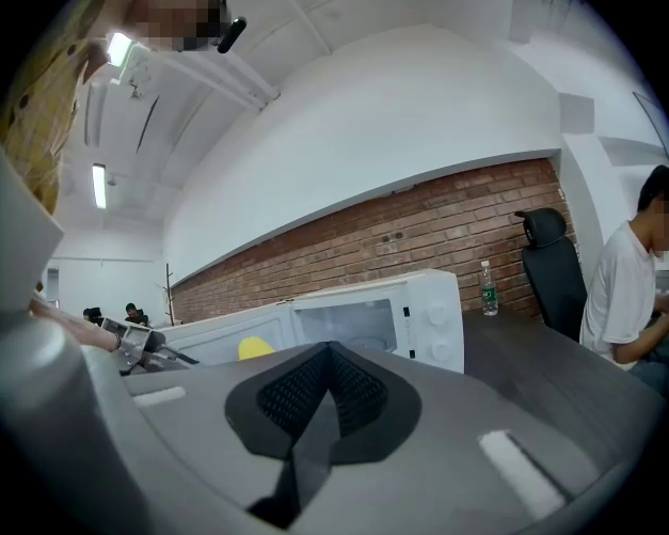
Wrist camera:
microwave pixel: column 418, row 314
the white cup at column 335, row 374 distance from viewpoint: white cup not visible
